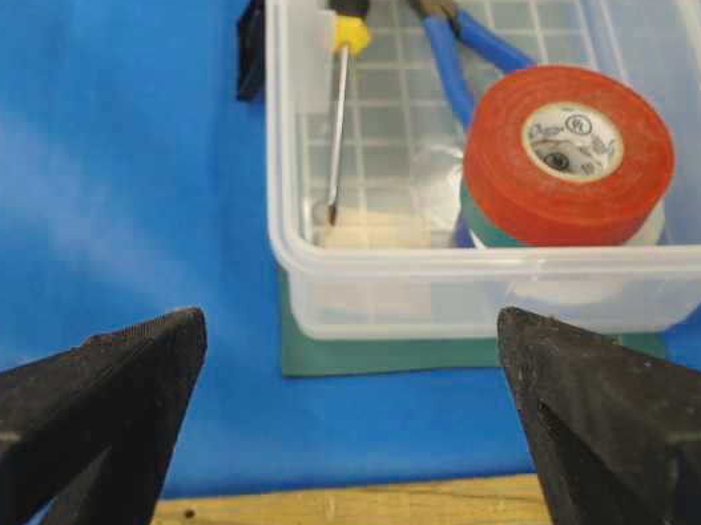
### What depth would a depth sensor at the camera report for the box @ (527,275)?
12.0 inches.

### How far is the box @ (527,275) to pixel (584,388)?
7.8 inches.

### Work out how far pixel (410,407) is from the camera's viewpoint.
13.7 inches.

### How far back from the lens is pixel (584,388)?
4.3 inches.

### I'd like to know which is nearer the camera: pixel (233,473) or pixel (349,95).
Pixel (233,473).

### Kindly provide the distance between pixel (246,233) and pixel (221,164).
1.6 inches.

